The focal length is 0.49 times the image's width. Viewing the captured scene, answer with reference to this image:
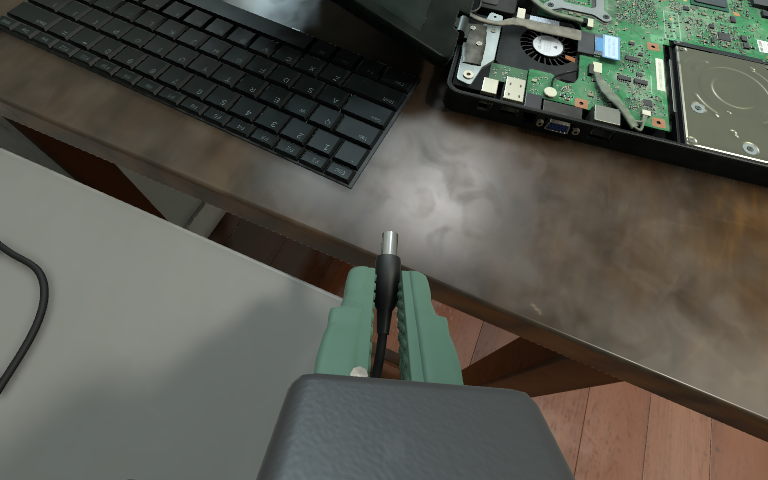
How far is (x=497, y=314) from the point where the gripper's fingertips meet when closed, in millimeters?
81

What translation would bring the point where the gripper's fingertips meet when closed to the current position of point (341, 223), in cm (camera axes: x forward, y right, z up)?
(6.0, -2.6, 3.0)

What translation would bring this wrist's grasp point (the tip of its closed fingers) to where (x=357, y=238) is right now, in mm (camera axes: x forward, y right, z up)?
(57, -17, 21)

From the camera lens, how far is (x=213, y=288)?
9.34 inches

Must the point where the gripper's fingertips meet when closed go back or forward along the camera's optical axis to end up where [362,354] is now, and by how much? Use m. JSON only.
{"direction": "back", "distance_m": 0.062}

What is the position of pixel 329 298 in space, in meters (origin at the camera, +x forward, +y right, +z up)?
(0.238, -0.034, -0.036)

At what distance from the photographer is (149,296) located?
233 mm

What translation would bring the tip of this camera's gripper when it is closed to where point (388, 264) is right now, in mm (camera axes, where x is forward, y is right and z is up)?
(0, 1, 10)

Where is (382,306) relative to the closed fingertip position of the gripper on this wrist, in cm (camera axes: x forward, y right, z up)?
(-0.6, -0.2, -0.8)

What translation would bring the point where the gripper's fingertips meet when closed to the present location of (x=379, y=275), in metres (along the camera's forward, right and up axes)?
(-0.001, -0.003, 0.005)

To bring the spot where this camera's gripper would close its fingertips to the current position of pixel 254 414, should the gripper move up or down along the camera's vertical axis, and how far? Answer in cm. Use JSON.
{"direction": "down", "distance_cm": 7.4}

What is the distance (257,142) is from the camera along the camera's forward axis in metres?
0.25

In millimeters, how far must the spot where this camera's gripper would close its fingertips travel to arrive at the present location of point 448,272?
62

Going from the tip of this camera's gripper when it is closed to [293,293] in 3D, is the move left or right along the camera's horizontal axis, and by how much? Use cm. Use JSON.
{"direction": "left", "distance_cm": 5.7}

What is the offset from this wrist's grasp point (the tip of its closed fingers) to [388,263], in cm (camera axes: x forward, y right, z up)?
(0.0, 0.1, 1.0)

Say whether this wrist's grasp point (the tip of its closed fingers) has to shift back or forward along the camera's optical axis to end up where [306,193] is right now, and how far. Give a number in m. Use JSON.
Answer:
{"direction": "forward", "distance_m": 0.068}

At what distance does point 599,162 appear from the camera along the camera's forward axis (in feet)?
0.85

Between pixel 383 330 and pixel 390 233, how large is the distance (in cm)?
4.4

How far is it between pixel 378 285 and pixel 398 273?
11mm
